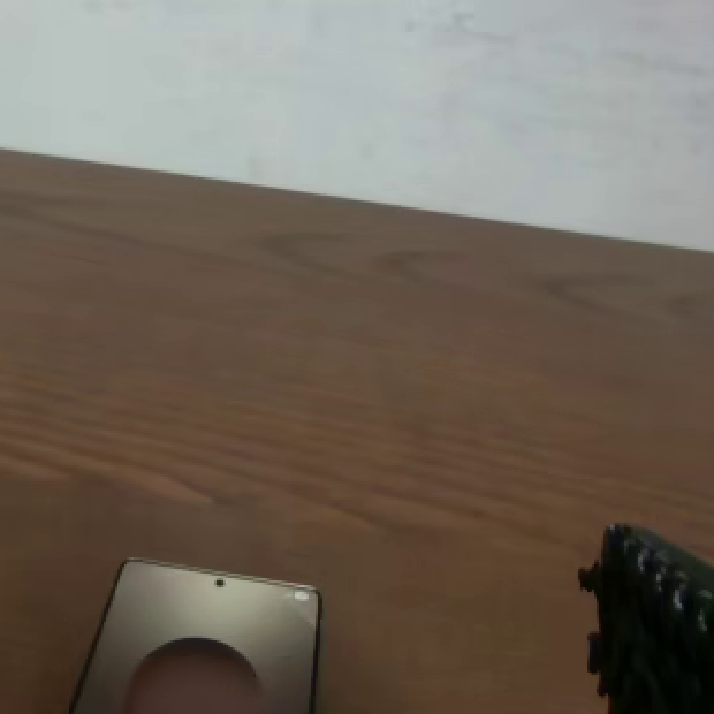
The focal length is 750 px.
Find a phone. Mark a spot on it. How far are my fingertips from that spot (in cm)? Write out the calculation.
Where the fingertips would meet: at (251, 565), depth ≈ 9.5 cm
Phone: at (203, 648), depth ≈ 25.6 cm
Forward = object depth − fingertip depth = 25.6 − 9.5 = 16.1 cm
Right of the fingertips ≈ -1.8 cm
Down from the fingertips ≈ 8.6 cm
Distance = √(forward² + right² + down²) = √(16.1² + (-1.8)² + 8.6²) = 18.3 cm
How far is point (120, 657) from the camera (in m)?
0.251
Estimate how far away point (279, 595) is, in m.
0.275
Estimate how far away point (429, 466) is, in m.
0.357
